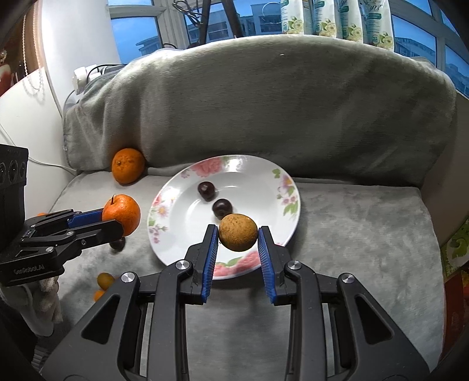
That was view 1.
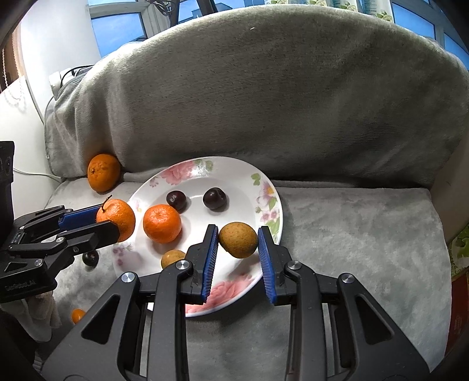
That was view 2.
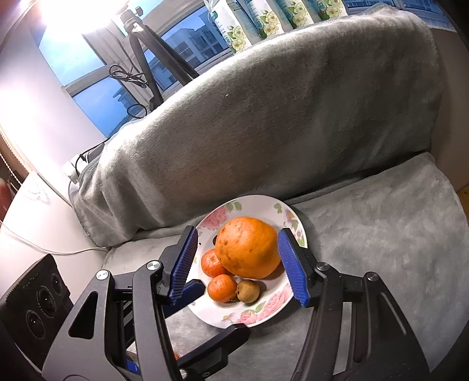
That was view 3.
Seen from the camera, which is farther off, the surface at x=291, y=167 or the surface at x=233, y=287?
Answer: surface at x=291, y=167
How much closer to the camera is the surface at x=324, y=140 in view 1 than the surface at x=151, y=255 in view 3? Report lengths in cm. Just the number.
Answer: 13.3
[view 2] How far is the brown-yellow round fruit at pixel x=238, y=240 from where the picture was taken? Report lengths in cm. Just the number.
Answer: 11.1
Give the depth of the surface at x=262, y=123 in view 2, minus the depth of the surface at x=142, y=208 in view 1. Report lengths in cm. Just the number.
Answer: -8.6
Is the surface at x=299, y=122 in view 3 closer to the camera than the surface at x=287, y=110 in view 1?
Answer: Yes
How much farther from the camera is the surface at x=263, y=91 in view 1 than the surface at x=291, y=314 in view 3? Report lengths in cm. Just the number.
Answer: 3.5
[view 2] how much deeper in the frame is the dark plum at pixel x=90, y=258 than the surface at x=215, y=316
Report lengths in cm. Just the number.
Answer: 4.1
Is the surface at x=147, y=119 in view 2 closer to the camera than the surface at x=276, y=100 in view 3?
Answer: No
